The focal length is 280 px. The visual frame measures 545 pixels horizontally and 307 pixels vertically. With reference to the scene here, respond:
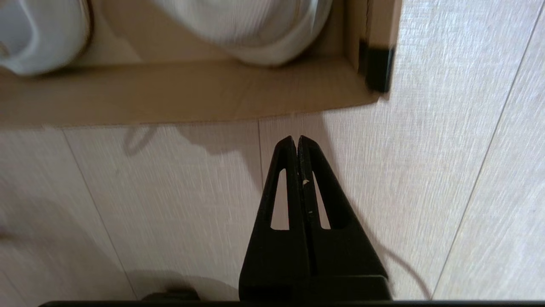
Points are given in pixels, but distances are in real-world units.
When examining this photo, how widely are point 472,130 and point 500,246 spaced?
14.5 centimetres

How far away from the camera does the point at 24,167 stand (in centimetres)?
30.6

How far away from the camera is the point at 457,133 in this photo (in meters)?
0.230

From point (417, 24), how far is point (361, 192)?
0.151 m

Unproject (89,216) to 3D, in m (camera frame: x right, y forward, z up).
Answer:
(-0.229, 0.337, -0.077)

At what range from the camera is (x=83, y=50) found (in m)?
0.220

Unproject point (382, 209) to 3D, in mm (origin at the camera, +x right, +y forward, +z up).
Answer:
(110, 276, -56)

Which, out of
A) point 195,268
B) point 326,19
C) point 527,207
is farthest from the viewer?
point 195,268

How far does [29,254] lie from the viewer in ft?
1.283

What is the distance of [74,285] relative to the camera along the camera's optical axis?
0.412 meters

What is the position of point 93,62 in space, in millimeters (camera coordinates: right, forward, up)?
(-151, 227, 77)

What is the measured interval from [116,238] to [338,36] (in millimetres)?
353

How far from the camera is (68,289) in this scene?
418 mm

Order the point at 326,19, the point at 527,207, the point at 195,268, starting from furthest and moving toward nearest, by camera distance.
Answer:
the point at 195,268
the point at 527,207
the point at 326,19

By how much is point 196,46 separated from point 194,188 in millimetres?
149

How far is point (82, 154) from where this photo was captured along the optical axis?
28.8cm

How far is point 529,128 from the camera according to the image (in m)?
0.221

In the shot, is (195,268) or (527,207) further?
(195,268)

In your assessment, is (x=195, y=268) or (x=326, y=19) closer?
(x=326, y=19)

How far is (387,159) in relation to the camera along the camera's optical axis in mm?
248

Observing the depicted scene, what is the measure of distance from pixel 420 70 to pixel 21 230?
1.668 ft

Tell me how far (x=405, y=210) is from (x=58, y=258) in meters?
0.463

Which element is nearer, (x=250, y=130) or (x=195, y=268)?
(x=250, y=130)
